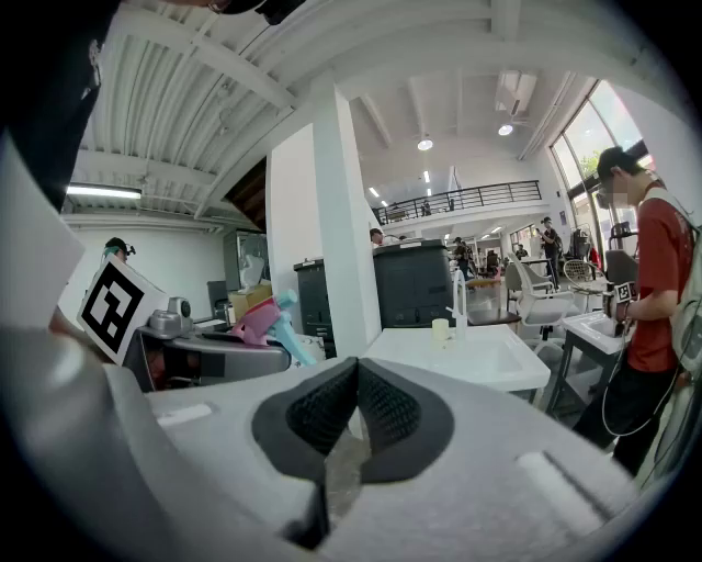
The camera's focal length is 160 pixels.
the surface at (210, 287) distance from viewpoint: 273cm
camera range to the surface at (396, 127): 398cm
the surface at (419, 233) vs the surface at (234, 352) depth delta: 551cm
more remote of the surface at (213, 291) and the surface at (314, 211): the surface at (213, 291)
